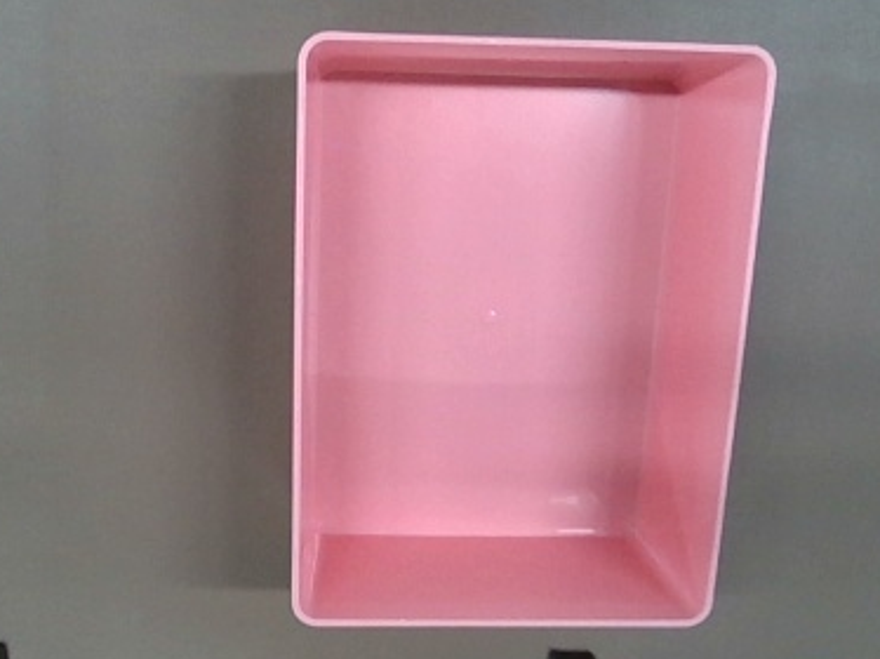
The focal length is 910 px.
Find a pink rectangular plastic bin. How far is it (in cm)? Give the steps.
Pixel: (532, 212)
Edges: (297, 328), (742, 335)
Apparent size = sqrt((742 - 297)^2 + (335 - 328)^2) = 445 px
True size: about 26.0 cm
Distance = focal length * true size / apparent size = 910 * 26.0 / 445 = 53.2 cm
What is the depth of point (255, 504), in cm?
60.2
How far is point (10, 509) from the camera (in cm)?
59.7
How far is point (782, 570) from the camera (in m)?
0.62
